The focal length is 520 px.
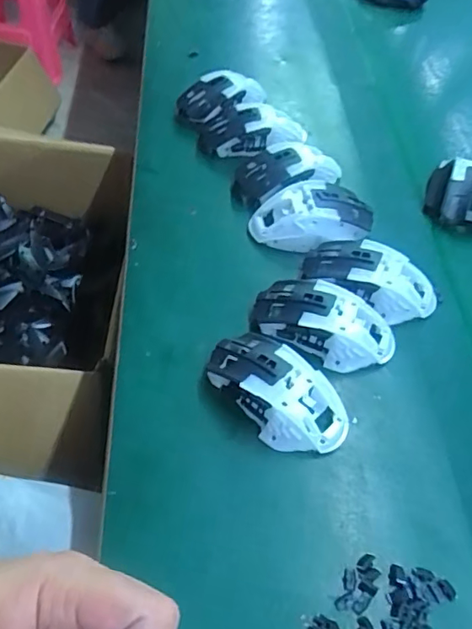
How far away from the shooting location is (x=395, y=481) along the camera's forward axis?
14.93 inches

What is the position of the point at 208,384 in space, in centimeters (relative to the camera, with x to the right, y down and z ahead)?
(-2.3, 5.7, 41.3)

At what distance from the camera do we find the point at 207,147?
1.959ft

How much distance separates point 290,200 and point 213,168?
0.12 metres

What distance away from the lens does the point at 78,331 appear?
26.60 inches

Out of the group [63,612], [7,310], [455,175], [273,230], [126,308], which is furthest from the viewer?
[7,310]

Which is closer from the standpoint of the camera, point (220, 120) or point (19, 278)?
point (220, 120)

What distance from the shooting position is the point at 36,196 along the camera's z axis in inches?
30.71

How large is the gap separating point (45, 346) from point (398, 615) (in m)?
0.49

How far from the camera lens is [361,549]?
13.41 inches

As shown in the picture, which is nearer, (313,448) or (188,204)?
(313,448)

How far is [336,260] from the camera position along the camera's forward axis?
1.564ft

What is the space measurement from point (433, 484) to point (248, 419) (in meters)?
0.14

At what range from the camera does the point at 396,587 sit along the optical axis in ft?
1.07

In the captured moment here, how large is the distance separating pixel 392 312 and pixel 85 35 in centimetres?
208.4

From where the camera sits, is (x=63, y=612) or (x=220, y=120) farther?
(x=220, y=120)

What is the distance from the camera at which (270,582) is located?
0.32 metres

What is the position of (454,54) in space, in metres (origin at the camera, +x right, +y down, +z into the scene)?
(0.402, -0.475, 1.080)

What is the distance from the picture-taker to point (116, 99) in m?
1.97

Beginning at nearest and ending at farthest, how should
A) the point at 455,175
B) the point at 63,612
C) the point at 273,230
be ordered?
the point at 63,612, the point at 273,230, the point at 455,175

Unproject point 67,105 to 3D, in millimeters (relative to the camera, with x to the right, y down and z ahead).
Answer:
(-659, -791, 2067)

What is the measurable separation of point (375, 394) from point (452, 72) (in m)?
0.85

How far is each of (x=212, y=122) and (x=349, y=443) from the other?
0.39m
